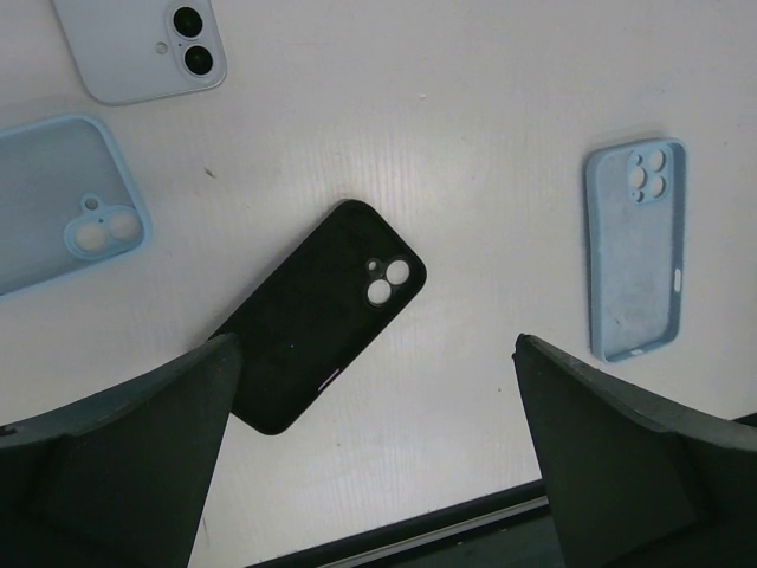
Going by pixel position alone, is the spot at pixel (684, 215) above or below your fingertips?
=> above
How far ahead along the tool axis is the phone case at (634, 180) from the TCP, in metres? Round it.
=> 0.20 metres
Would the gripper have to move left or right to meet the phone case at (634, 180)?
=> right
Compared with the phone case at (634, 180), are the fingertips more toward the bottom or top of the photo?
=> bottom
